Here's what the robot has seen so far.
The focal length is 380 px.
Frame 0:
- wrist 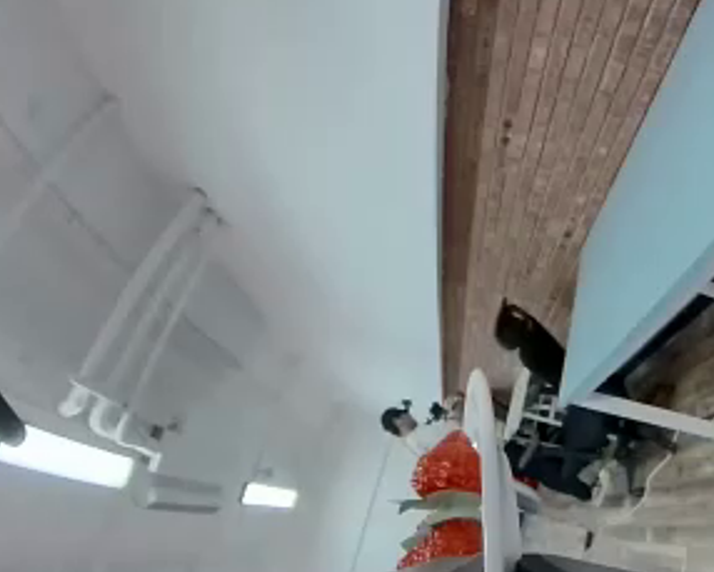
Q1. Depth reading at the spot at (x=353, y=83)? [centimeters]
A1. 132 centimetres

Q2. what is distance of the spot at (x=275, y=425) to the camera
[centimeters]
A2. 411 centimetres

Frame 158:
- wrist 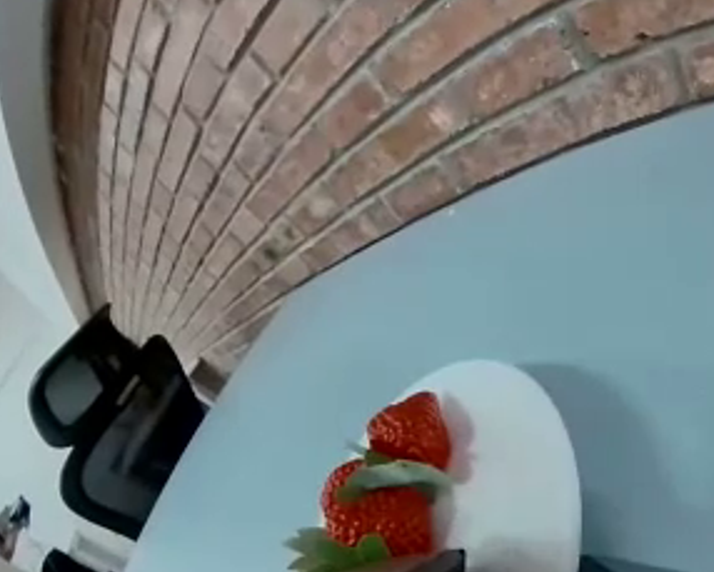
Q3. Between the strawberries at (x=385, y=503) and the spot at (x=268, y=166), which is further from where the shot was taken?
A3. The spot at (x=268, y=166)

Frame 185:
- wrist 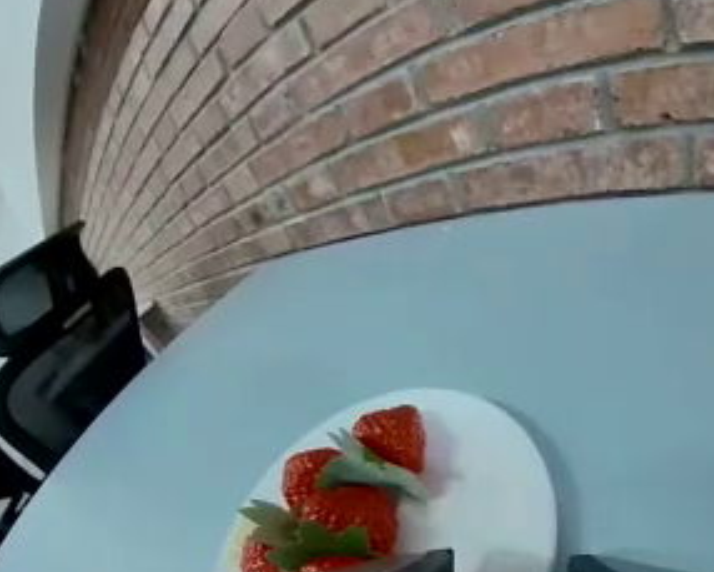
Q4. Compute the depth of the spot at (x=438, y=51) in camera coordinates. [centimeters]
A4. 35 centimetres

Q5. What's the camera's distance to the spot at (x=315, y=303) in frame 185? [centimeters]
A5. 42 centimetres

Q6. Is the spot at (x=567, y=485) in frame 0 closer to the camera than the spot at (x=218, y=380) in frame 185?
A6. No

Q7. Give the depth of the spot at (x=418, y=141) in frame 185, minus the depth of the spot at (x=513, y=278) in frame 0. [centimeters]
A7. -154 centimetres

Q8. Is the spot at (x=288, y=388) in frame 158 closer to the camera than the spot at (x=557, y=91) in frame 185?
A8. No

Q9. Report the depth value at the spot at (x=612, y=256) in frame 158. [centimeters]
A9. 17 centimetres

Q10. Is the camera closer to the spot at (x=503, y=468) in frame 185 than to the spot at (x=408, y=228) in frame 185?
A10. Yes

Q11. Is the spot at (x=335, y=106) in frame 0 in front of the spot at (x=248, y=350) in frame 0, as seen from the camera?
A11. Yes

